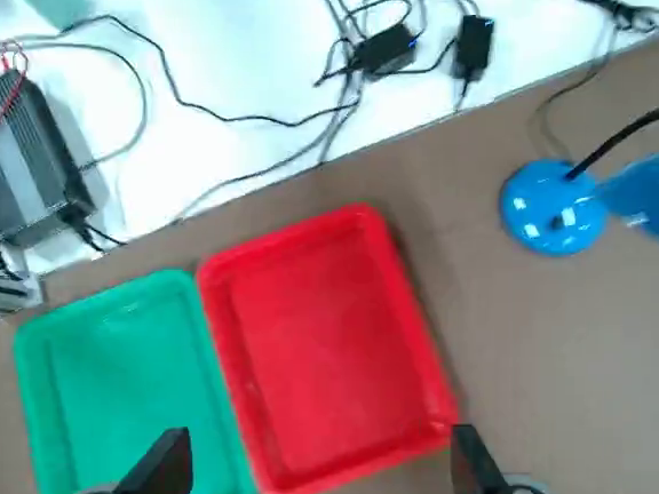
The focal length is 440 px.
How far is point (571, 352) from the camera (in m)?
0.58
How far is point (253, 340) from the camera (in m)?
0.60
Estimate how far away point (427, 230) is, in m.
0.63
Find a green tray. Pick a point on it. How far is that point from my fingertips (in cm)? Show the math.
Where the fingertips would meet: at (325, 428), depth ≈ 15.6 cm
Green tray: at (117, 367), depth ≈ 60.8 cm
Ahead = object depth - fingertip depth = 60.8 - 15.6 = 45.2 cm
Right of the fingertips ≈ -31.2 cm
Down from the fingertips ≈ 7.6 cm
Straight-line distance = √(ahead² + right² + down²) = √(45.2² + (-31.2)² + 7.6²) = 55.4 cm
